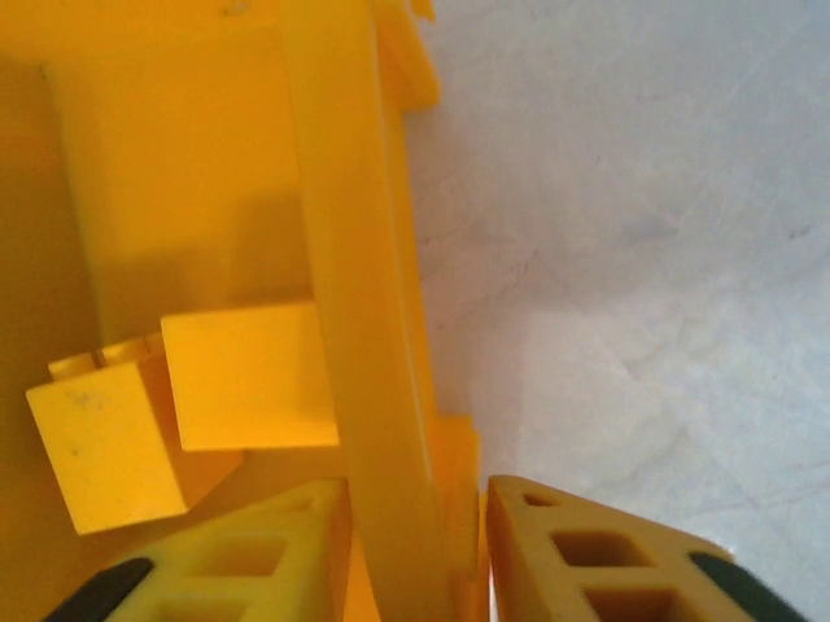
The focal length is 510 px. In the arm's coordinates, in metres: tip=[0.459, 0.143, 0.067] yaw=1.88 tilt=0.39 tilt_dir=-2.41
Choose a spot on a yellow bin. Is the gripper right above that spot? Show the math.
Yellow bin: at (366, 259)
Going straight down, the gripper lands at: (417, 504)
Offset right in the picture ≈ -0.001 m
Offset up in the picture ≈ 0.044 m
Picture right, in the arm's axes = (cos(yaw), sin(yaw)) = (cos(1.88), sin(1.88)) = (-0.304, 0.953)
Picture up, in the arm's axes = (-sin(yaw), cos(yaw)) = (-0.953, -0.304)
Move = offset right × picture right + offset up × picture up = -0.001 × (-0.304, 0.953) + 0.044 × (-0.953, -0.304) = (-0.042, -0.014) m
Goal = tip + move = (0.459, 0.143) + (-0.042, -0.014) = (0.417, 0.129) m
Distance to move = √((-0.042)² + (-0.014)²) = 0.044 m
Lined up (within 0.02 m)? 0.044 ≥ 0.02, so no
